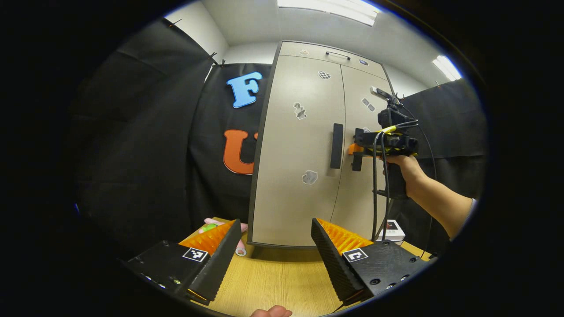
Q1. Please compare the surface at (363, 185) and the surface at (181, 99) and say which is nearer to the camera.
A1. The surface at (363, 185)

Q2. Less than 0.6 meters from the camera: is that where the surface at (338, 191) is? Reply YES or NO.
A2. YES

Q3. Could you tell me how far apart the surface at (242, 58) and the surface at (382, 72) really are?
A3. 1.016 meters

